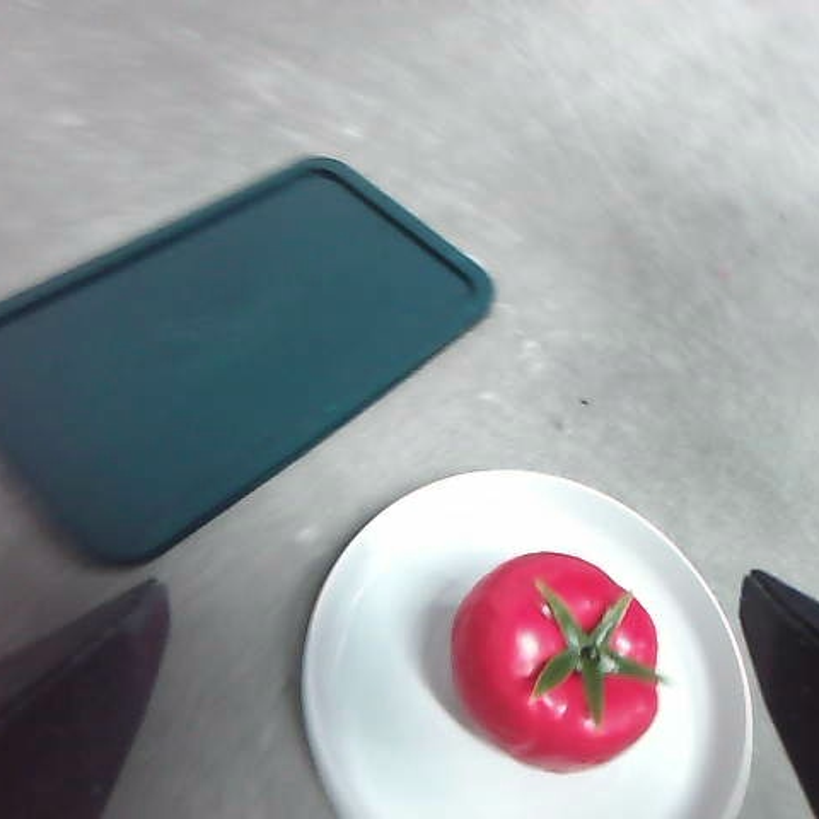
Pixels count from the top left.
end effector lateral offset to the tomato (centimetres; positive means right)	3
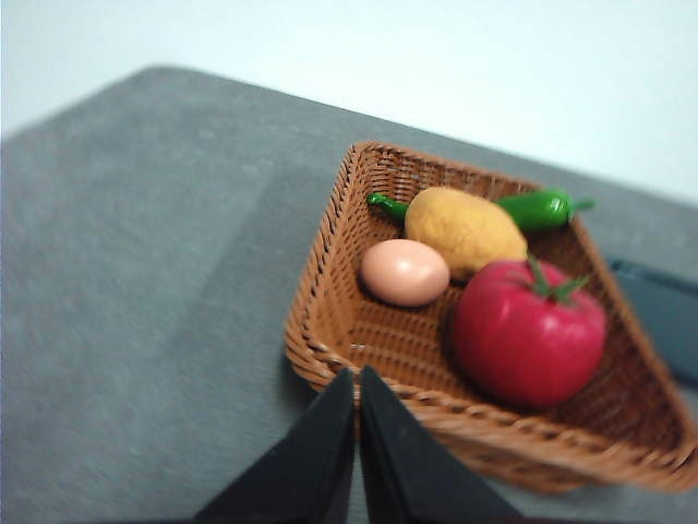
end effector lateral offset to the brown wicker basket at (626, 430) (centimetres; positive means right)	13
